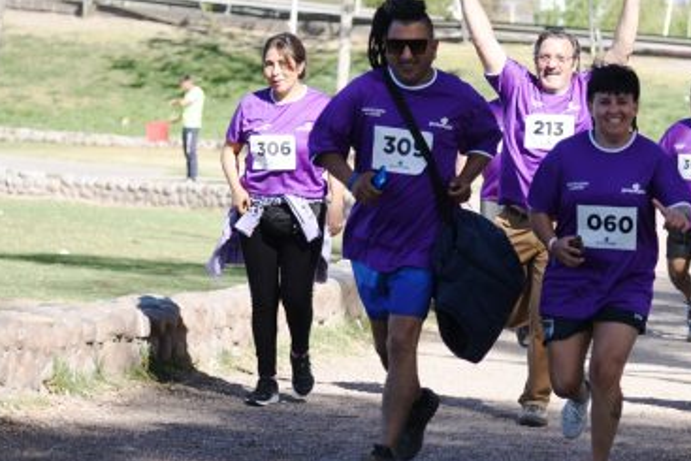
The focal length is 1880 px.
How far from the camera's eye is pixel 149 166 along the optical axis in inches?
1518

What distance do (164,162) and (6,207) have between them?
1444 centimetres

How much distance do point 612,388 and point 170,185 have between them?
22222 mm

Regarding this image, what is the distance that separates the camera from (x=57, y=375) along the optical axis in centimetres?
1006

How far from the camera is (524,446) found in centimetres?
923

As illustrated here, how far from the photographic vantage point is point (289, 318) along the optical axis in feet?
35.0

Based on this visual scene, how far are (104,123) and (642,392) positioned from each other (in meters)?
38.8

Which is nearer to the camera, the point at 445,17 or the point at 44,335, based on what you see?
the point at 44,335

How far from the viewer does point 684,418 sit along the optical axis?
10.4 m

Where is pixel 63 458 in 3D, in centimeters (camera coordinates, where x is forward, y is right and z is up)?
(844, -125, -101)

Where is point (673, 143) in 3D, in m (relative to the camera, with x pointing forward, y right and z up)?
(14.89, 2.61, 0.69)

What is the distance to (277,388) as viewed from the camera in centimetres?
1059

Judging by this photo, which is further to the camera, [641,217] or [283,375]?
[283,375]

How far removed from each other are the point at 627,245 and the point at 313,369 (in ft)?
16.0

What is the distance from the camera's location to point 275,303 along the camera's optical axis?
416 inches

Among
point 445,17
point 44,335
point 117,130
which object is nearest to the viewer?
point 44,335

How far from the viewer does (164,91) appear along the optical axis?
53.2 meters

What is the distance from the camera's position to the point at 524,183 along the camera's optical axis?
10228 mm

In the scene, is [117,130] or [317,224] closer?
[317,224]

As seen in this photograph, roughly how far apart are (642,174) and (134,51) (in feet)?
163

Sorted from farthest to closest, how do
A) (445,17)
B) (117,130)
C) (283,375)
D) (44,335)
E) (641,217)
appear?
(445,17) → (117,130) → (283,375) → (44,335) → (641,217)

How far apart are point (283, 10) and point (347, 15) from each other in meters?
14.2

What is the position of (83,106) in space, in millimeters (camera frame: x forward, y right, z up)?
(50988, -6984, 3321)
